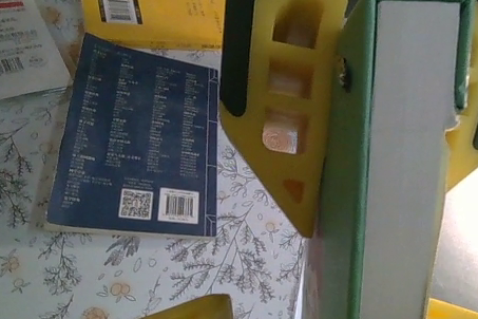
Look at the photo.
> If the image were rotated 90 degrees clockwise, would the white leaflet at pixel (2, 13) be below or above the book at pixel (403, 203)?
above
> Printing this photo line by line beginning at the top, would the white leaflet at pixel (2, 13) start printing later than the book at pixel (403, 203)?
no
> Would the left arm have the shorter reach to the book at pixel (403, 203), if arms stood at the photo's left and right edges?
no
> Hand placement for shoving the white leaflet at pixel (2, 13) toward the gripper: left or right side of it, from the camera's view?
left
